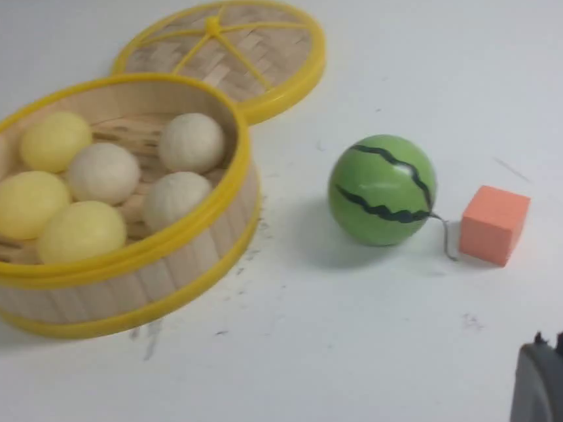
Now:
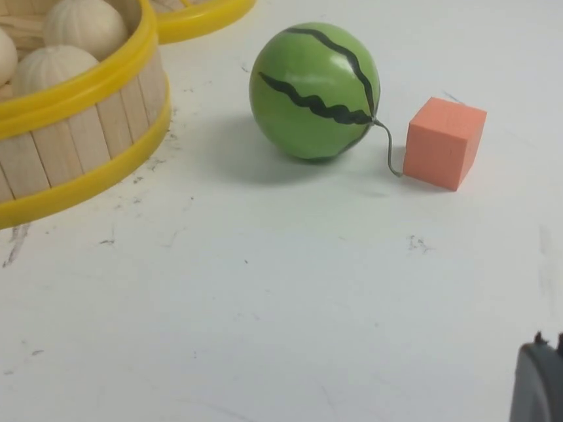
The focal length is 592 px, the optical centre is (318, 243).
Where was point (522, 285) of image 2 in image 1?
hidden
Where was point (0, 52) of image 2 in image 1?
[126, 171]
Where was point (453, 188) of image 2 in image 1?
[502, 264]
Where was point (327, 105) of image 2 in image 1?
[393, 211]
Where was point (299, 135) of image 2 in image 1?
[369, 233]
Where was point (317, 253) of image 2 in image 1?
[389, 336]
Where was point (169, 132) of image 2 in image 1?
[261, 221]
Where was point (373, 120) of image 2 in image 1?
[431, 214]
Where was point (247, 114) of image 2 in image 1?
[324, 199]
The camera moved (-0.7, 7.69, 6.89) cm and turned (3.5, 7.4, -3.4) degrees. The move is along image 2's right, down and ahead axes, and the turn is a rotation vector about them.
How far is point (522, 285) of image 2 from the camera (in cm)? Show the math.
Match in image 1: hidden, so can't triangulate
Estimated depth ≈ 28.8 cm
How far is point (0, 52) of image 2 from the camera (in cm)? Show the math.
Match in image 1: (126, 171)
Lens distortion: small
Corrected for the turn = (126, 171) rotated by (-3.5, -7.4, 3.4) degrees = (43, 191)
Disparity in y = 191 - 52 = 139 px
Pixels from centre = 191 - 243 = -52 px
Depth = (focal length · move down - pixels from centre · move ahead) / disparity = (592 · 7.69 - (-52) · 6.89) / 139 = (4552.48 - (-358.28)) / 139 = 4910.76 / 139 = 35.3 cm
